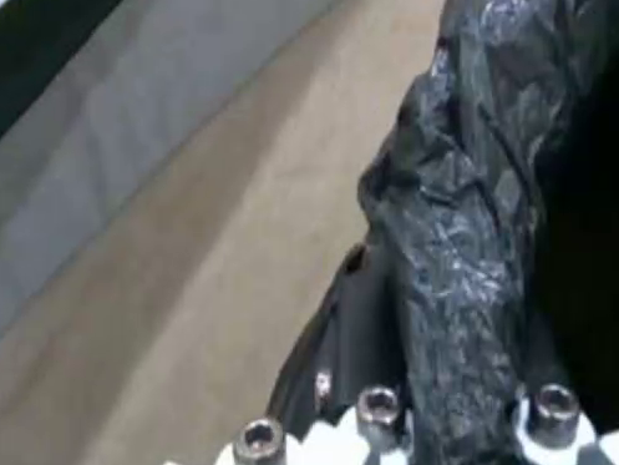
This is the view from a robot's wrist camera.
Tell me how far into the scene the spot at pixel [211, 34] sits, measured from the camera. around 61 centimeters
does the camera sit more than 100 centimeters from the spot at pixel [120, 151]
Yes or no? no
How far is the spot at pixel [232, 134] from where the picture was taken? around 65 centimeters
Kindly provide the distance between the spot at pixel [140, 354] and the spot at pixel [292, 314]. around 13 centimeters
